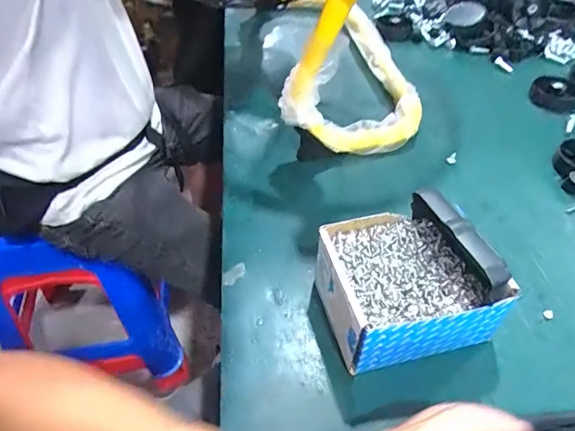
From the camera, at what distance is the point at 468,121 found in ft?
2.058

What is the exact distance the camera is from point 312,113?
51.3 cm

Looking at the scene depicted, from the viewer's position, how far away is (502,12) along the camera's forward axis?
0.783 m

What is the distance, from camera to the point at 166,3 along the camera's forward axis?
1.648m

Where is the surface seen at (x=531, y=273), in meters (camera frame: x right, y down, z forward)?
(0.238, 0.057, 0.448)

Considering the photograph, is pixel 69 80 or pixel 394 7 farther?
pixel 394 7

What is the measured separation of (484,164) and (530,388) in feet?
0.910

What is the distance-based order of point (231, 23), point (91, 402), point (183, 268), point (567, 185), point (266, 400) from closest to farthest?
point (91, 402), point (266, 400), point (567, 185), point (183, 268), point (231, 23)

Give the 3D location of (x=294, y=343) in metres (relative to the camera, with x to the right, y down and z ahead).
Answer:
(0.006, 0.111, 0.398)

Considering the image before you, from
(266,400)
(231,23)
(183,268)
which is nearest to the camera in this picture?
(266,400)

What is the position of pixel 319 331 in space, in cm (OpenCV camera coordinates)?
(2.9, 10.3, 40.9)

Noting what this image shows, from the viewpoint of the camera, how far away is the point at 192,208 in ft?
2.267

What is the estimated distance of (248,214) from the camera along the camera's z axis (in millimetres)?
504

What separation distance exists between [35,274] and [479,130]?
75.2cm

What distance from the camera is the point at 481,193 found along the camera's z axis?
20.83 inches

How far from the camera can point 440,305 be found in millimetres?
357

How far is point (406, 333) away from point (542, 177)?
32.1 centimetres

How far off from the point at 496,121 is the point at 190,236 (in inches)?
18.33

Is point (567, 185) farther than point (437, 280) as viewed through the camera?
Yes

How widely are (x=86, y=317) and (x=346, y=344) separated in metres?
1.148

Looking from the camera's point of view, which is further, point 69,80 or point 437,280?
point 69,80

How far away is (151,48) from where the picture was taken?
1737 millimetres

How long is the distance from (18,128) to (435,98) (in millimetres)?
576
